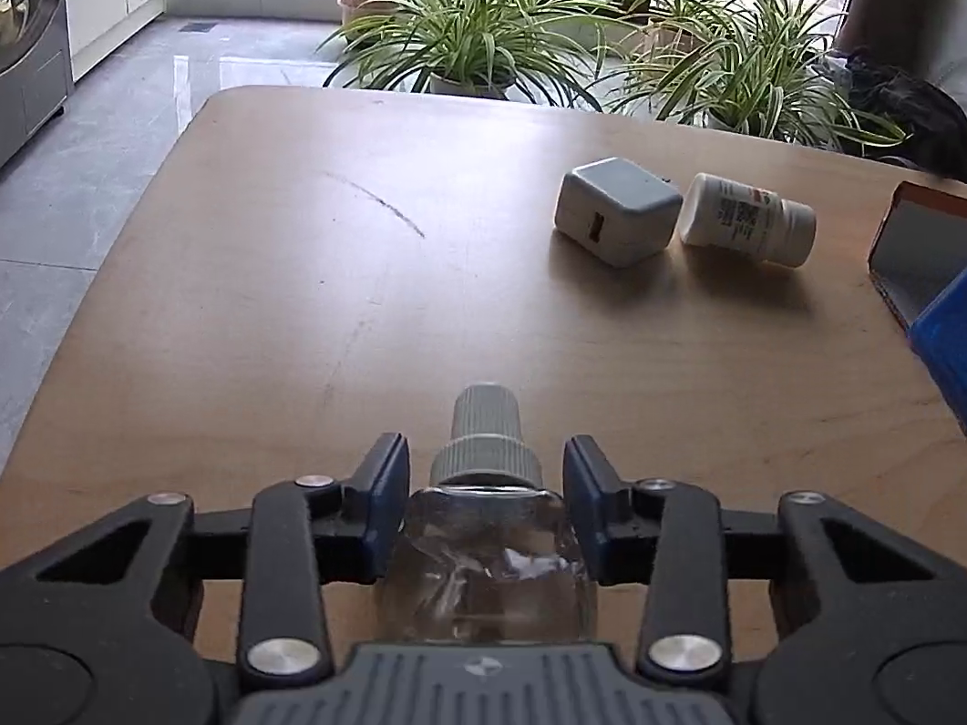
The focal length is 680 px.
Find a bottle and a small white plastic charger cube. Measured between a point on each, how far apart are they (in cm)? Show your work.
Bottle: at (725, 213), depth: about 27.9 cm
Small white plastic charger cube: at (614, 205), depth: about 26.5 cm
Offset in the image plane: about 5.2 cm
Depth offset = 27.9 - 26.5 = 1.4 cm
Straight-line distance = sqrt(offset in the image plane^2 + depth offset^2) = sqrt(5.2^2 + 1.4^2) = 5.4 cm
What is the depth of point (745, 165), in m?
0.380
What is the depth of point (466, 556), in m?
0.118
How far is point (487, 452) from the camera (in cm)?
13.3
